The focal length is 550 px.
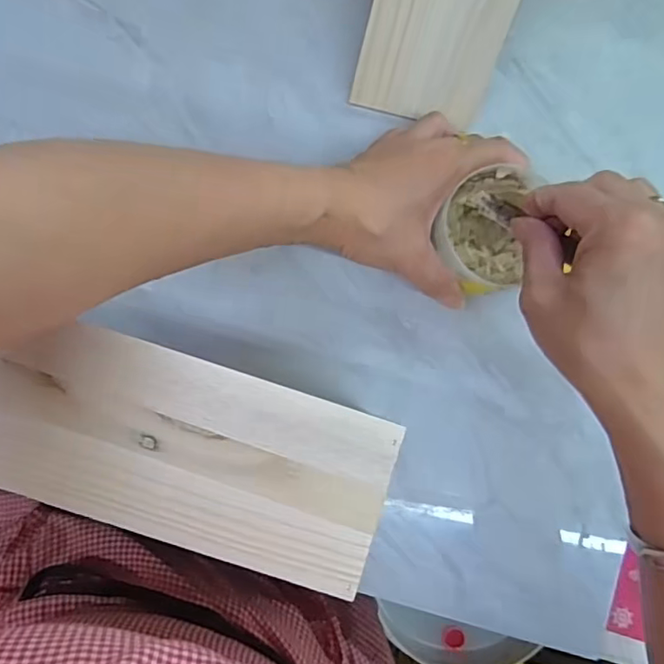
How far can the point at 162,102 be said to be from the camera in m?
0.39

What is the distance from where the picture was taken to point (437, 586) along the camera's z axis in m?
0.39

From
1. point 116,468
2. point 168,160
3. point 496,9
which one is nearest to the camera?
point 168,160

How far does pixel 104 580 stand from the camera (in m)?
0.36

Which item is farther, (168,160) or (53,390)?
(53,390)

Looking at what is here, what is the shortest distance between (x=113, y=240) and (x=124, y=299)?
162 mm

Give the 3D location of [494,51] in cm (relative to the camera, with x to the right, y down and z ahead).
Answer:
(10.7, -18.8, 38.5)

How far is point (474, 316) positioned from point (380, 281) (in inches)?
2.90

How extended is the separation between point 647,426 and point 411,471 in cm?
16.6

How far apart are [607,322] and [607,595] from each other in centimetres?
23.5

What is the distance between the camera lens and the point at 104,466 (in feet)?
0.84

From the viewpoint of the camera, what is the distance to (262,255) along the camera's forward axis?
1.293ft

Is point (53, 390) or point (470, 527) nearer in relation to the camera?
point (53, 390)

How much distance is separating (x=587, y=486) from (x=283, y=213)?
291 mm

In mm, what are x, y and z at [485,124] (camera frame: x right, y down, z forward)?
(111, -152, 419)

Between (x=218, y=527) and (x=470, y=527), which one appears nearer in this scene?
(x=218, y=527)

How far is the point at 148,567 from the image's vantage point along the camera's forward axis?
36.7cm

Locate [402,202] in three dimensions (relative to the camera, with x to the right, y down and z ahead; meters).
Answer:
(0.040, -0.075, 0.326)

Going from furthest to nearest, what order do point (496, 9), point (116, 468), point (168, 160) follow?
point (496, 9)
point (116, 468)
point (168, 160)

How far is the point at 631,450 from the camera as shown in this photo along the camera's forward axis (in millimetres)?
274

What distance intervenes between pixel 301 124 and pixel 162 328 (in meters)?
0.18

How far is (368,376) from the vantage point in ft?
1.29

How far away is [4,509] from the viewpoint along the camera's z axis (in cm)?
41.8
